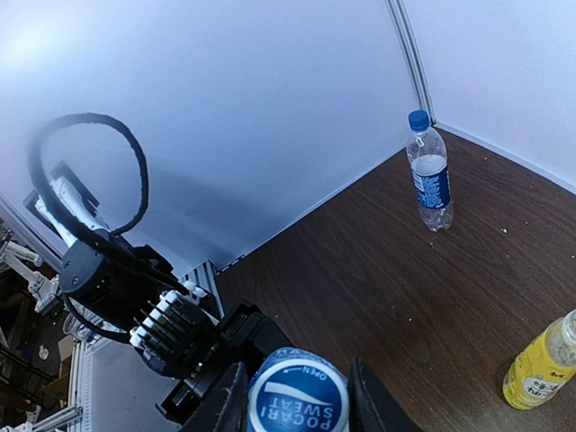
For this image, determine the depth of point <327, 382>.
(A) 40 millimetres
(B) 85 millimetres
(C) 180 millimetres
B
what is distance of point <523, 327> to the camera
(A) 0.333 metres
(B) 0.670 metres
A
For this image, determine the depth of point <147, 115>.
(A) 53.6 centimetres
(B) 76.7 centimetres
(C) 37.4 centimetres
A
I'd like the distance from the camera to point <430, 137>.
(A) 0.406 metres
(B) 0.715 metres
A
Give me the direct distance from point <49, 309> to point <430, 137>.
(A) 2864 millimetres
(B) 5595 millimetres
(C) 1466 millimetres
C
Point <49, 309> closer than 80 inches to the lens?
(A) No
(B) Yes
B
